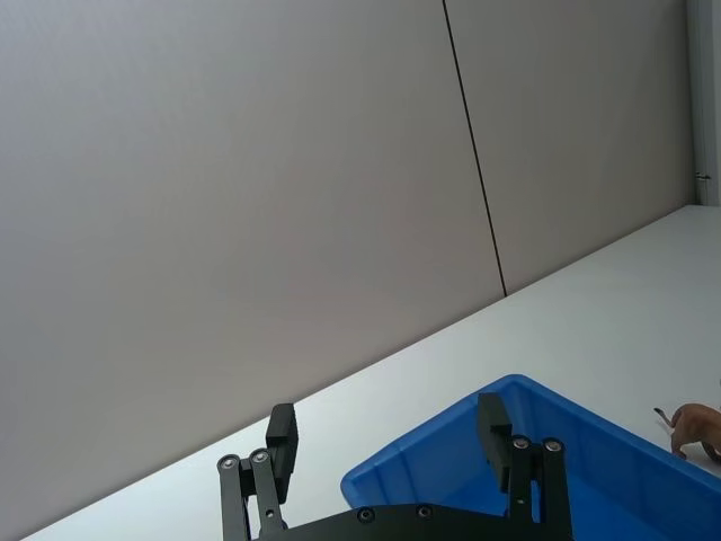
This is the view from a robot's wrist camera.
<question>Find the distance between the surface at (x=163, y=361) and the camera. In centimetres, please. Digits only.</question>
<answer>50.6</answer>
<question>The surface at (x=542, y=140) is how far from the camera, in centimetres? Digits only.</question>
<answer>65.5</answer>
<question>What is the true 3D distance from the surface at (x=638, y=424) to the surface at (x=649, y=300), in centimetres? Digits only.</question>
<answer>22.7</answer>
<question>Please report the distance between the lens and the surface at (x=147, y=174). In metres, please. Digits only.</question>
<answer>0.467</answer>
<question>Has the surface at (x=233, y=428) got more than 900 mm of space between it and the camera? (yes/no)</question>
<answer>no</answer>
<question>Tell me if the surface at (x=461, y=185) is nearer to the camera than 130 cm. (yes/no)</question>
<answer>yes</answer>
